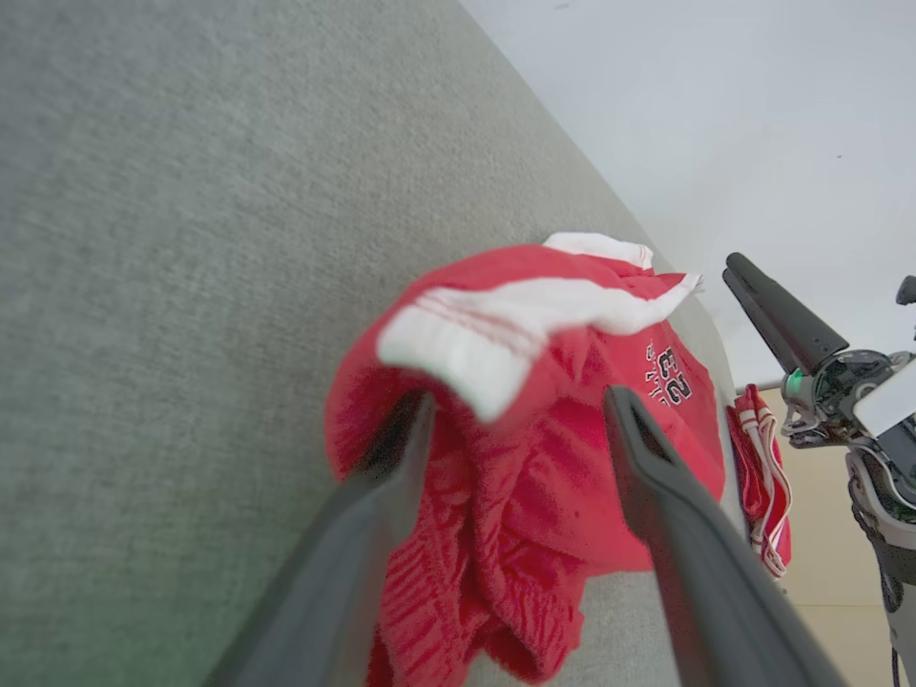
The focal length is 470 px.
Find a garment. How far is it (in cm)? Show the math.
Location: (763, 485)
Edges: (739, 485), (785, 477)
Size in the image = √((785 − 739)² + (485 − 477)²) = 47 px
Actual size ≈ 4.4 cm
Distance = focal length × actual size ÷ size in the image = 470 × 4.4 ÷ 47 = 44.0 cm
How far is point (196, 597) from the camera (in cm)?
8.4
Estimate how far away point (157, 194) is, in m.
0.097
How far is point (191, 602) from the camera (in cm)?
8.3
